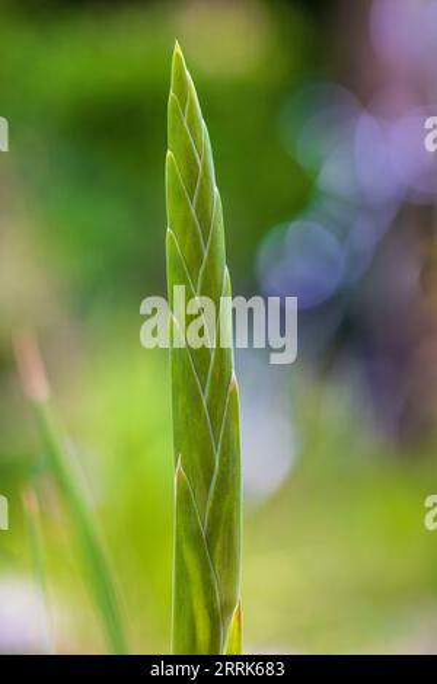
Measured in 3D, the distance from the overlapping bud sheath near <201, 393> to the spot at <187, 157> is 65 mm.
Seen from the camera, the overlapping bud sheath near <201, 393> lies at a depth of 339 mm.
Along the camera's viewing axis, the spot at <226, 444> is 344 mm out.
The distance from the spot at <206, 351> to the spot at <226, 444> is 27 mm.
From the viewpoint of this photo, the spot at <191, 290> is 341 mm away.
